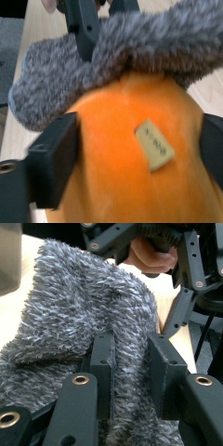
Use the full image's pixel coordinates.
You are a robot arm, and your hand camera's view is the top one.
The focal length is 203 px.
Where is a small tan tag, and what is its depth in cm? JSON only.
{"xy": [155, 144], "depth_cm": 9.2}
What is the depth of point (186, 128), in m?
0.09
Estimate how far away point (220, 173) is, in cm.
7.6
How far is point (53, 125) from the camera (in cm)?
7.9
